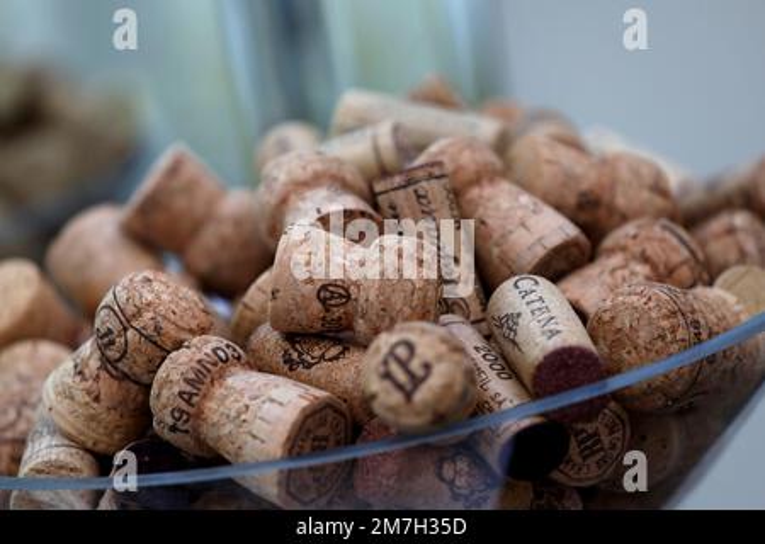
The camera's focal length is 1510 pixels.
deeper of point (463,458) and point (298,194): point (298,194)
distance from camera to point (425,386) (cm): 30.0
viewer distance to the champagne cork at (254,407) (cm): 32.8
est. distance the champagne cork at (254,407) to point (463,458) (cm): 4.7
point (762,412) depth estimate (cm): 36.0
